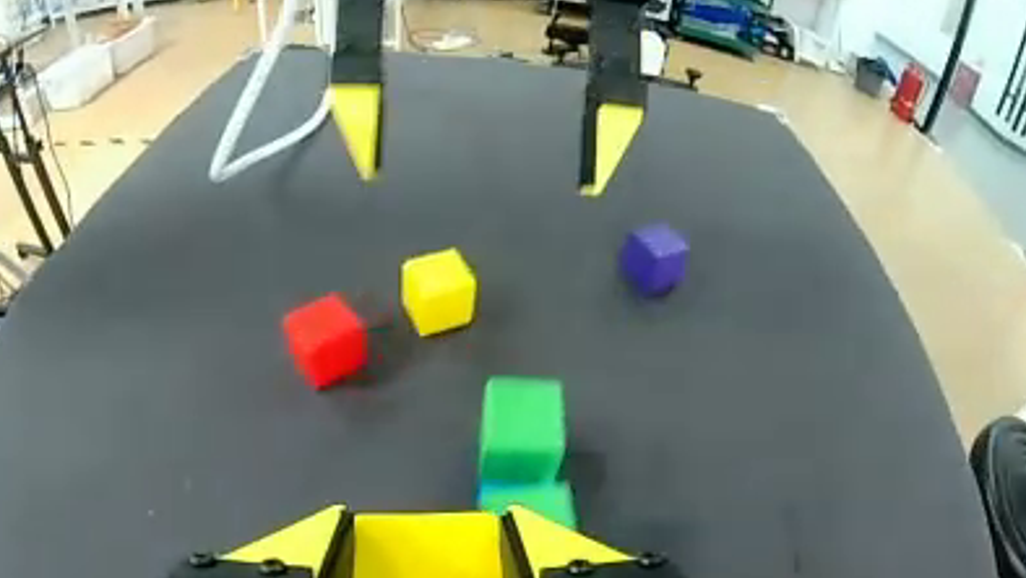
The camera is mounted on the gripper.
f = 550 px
Could you tell me whether the red cube at pixel (321, 331) would fit into a gap 5cm wide?
Yes.
How far apart are the purple cube at pixel (652, 256) and the red cube at pixel (321, 331) in real space, point to point, in cm? Reply in plain English.
The distance separating the purple cube at pixel (652, 256) and the red cube at pixel (321, 331) is roughly 20.0cm.
